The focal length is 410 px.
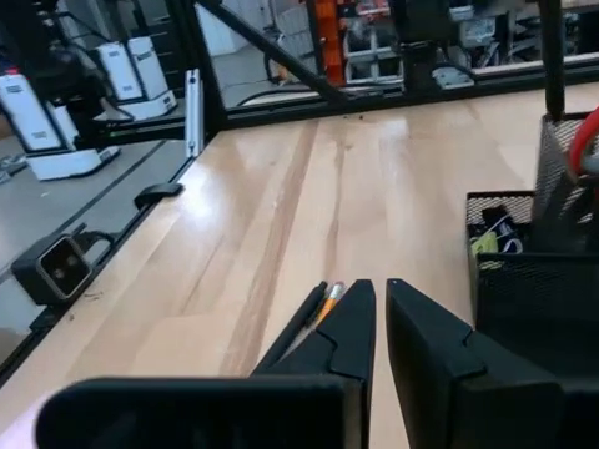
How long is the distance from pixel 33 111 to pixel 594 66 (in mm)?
3351

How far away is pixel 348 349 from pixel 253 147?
1.893ft

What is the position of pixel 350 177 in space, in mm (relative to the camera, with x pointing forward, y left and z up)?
(473, -61, 55)

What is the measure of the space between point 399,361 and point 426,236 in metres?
0.277

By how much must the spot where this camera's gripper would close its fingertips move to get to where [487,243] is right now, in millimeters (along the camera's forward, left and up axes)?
(172, -115, 5)

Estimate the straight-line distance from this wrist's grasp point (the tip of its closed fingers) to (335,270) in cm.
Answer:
22.7

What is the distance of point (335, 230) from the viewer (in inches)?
15.17

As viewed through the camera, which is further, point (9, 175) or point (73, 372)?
point (9, 175)

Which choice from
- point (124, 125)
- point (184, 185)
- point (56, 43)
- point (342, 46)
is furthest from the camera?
point (342, 46)

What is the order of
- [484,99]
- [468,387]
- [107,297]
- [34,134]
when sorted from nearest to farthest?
[468,387] < [107,297] < [484,99] < [34,134]

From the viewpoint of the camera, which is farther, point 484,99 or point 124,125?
point 124,125

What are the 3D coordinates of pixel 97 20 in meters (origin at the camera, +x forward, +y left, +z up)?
(3.637, 1.733, 1.768)

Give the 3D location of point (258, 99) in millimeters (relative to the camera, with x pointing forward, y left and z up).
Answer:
(810, 78, 249)

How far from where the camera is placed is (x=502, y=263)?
233 mm

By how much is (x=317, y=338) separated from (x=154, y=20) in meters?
4.219

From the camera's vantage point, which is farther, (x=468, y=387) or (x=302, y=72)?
(x=302, y=72)

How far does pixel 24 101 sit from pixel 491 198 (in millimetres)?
3425

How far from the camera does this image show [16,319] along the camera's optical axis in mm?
1749

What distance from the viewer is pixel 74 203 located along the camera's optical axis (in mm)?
2718

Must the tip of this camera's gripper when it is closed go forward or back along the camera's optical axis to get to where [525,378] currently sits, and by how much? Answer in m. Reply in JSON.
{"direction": "back", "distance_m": 0.055}

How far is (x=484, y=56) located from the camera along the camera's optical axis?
1.999 metres

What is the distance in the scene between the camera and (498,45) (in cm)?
199.4

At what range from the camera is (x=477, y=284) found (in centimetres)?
24.6

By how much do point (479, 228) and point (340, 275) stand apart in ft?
0.385

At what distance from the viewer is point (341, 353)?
0.064 meters

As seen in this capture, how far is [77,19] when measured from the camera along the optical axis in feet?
10.960

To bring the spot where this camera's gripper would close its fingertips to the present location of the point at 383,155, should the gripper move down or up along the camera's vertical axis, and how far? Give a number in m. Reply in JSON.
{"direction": "up", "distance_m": 0.108}
